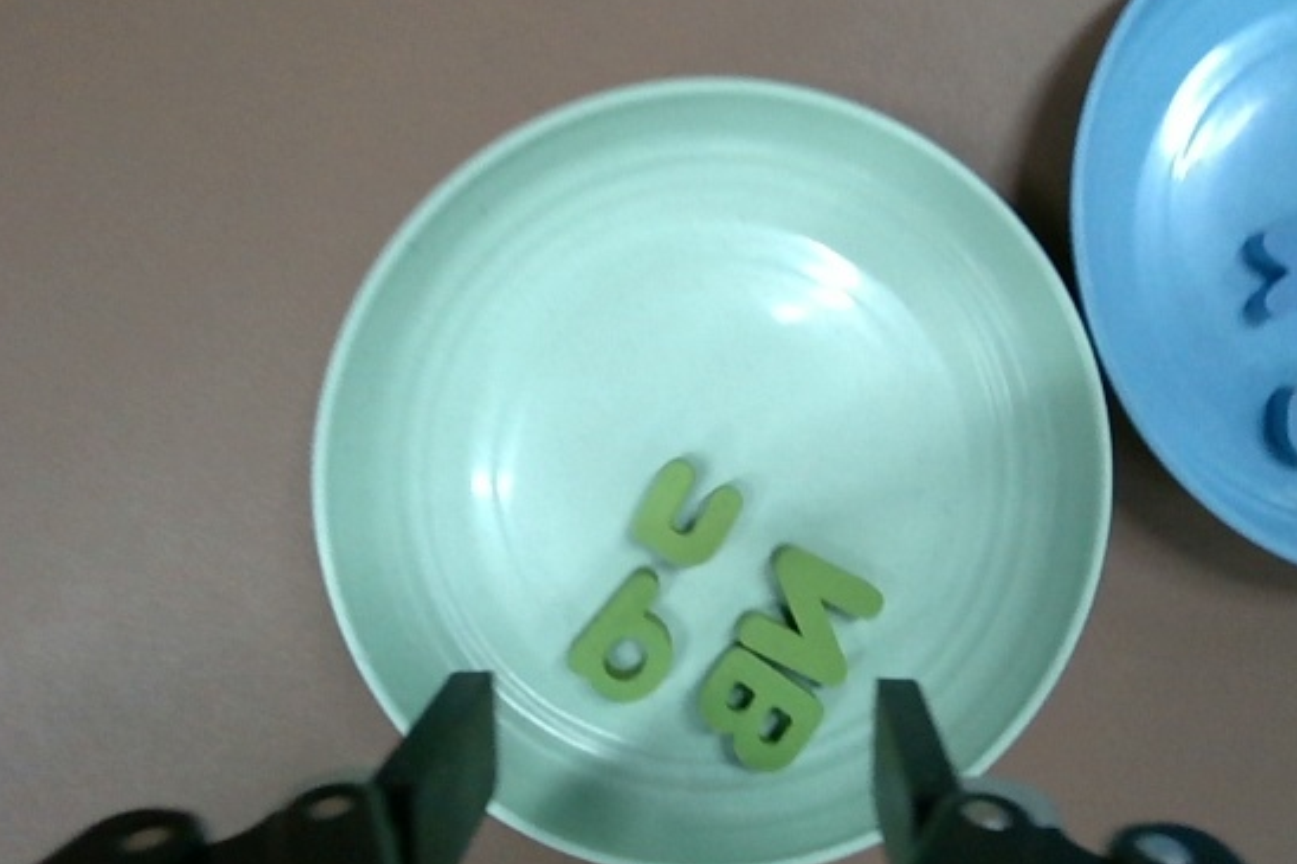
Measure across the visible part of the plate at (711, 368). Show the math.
True size ≈ 19.2 cm
Edge pixels: (380, 698), (1038, 251)
Size in the image = √((1038 - 380)² + (698 - 251)²) = 795 px
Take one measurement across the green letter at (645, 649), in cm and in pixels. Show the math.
True size ≈ 2.3 cm
Edge pixels: (601, 611), (669, 670)
Size in the image = √((669 - 601)² + (670 - 611)²) = 90 px
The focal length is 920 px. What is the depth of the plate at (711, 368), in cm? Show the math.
Depth = focal length × true size / size in the image = 920 × 19.2 / 795 = 22.2 cm
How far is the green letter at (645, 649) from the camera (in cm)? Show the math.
Depth = focal length × true size / size in the image = 920 × 2.3 / 90 = 23.5 cm
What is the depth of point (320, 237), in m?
0.242
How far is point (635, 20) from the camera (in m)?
0.249
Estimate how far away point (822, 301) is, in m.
0.245
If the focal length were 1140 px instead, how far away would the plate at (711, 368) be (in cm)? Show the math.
Depth = focal length × true size / size in the image = 1140 × 19.2 / 795 = 27.5 cm
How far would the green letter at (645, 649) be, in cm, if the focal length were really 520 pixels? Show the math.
Depth = focal length × true size / size in the image = 520 × 2.3 / 90 = 13.3 cm
